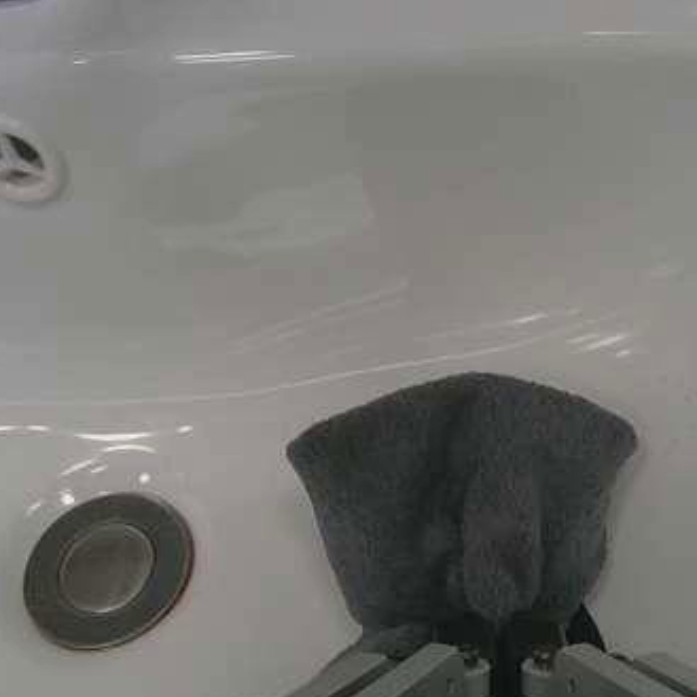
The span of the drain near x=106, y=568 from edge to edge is 5.9 cm.
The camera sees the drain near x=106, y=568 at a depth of 28.8 cm.
